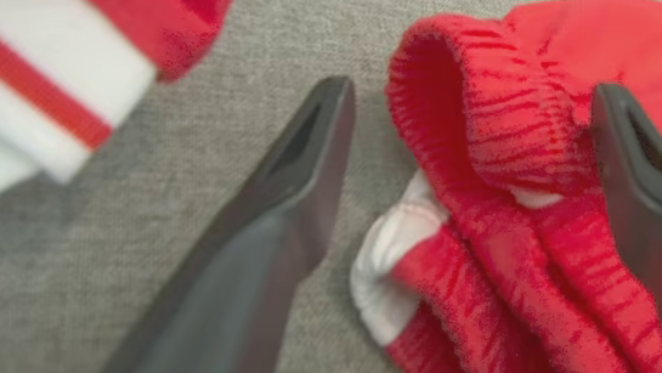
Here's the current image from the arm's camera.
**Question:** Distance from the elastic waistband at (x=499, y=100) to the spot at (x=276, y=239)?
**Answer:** Roughly 4.6 centimetres

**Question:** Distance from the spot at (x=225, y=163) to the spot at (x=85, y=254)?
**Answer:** Roughly 2.5 centimetres

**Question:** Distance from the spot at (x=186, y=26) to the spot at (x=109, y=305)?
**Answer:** Roughly 4.3 centimetres

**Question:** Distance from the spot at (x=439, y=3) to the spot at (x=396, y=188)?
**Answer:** Roughly 5.6 centimetres

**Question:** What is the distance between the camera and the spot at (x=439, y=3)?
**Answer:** Roughly 14.6 centimetres

